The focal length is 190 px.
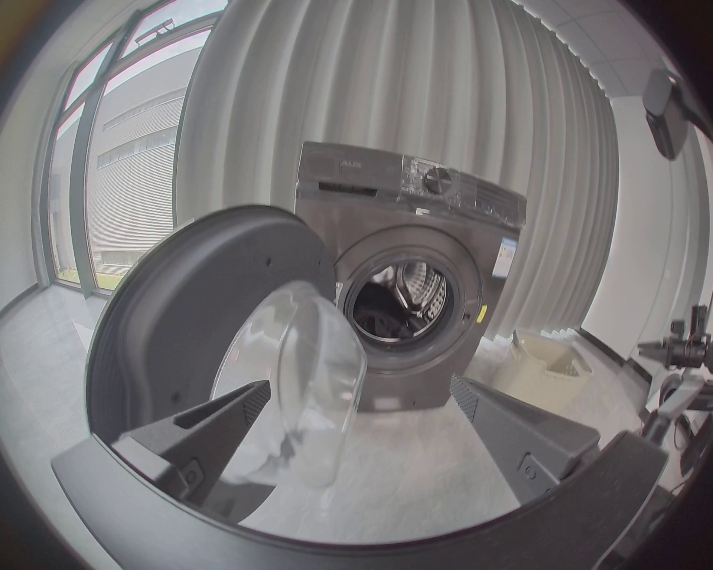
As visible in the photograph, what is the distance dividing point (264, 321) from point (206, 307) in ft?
0.211

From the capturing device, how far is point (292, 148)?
2.156ft

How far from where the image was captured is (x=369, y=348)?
1.766 ft

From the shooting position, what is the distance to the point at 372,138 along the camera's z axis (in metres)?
0.681

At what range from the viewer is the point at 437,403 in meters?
0.668

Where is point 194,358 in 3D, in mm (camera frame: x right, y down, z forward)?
(-104, 48, 96)

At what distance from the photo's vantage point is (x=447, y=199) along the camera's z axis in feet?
1.233

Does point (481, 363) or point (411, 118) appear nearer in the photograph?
point (411, 118)

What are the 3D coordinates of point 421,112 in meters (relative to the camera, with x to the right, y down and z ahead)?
(0.290, -0.750, 0.638)

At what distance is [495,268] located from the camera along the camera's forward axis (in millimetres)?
453

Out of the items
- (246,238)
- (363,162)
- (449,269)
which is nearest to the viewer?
(246,238)

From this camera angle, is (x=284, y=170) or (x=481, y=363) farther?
(x=481, y=363)

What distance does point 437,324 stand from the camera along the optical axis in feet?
1.856

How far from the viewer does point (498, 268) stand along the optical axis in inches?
17.87

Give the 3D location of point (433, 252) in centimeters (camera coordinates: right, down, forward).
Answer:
(18.6, -7.7, 43.8)

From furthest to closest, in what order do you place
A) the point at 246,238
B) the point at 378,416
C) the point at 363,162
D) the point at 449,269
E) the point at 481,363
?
the point at 481,363
the point at 378,416
the point at 449,269
the point at 363,162
the point at 246,238

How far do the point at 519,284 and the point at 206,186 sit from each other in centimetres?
176.8

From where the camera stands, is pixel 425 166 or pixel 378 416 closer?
pixel 425 166

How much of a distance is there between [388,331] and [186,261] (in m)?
0.617

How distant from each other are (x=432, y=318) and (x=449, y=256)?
240 millimetres

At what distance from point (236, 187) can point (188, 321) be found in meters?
0.825

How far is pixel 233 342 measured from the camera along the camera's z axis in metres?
0.132

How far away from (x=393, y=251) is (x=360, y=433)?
630 millimetres
